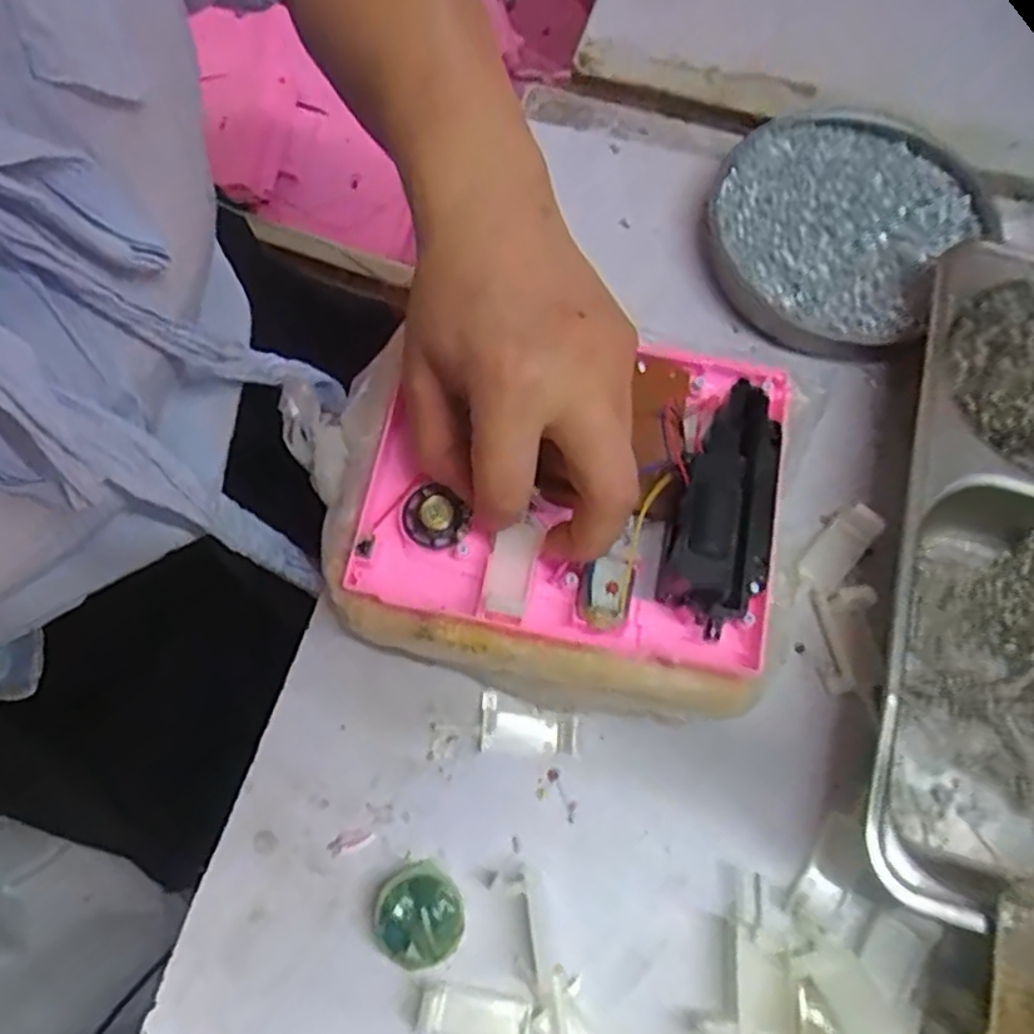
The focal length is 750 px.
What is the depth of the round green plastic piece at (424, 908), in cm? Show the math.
Edges: (418, 860), (418, 971)
Physical size ≈ 4.2 cm
Apparent size = 971 − 860 = 111 px
Depth = focal length × physical size ÷ apparent size = 750 × 4.2 ÷ 111 = 28.4 cm
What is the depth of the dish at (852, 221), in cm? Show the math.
Edges: (705, 234), (1002, 234)
Physical size ≈ 14.8 cm
Apparent size = 1002 − 705 = 297 px
Depth = focal length × physical size ÷ apparent size = 750 × 14.8 ÷ 297 = 37.4 cm
